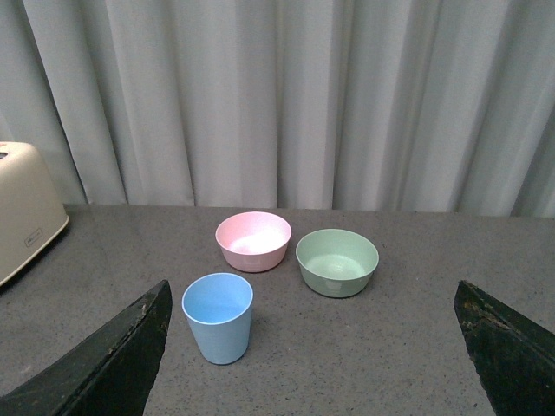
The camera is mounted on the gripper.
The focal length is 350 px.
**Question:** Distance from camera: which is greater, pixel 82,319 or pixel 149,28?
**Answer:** pixel 149,28

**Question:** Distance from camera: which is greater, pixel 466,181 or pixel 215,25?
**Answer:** pixel 466,181

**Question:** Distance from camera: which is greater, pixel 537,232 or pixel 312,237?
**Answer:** pixel 537,232

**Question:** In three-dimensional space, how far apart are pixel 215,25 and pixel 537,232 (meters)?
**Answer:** 0.668

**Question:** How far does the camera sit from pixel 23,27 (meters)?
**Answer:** 0.552

